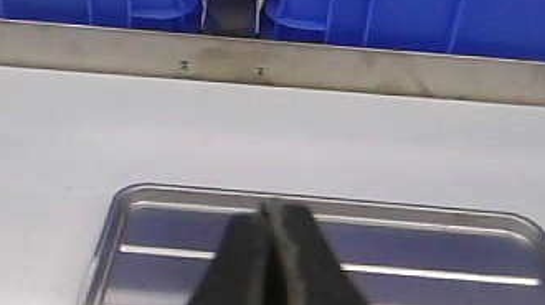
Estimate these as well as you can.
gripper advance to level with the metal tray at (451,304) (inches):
9.2
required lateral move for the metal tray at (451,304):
right
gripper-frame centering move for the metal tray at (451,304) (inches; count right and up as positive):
(3.6, -7.3)
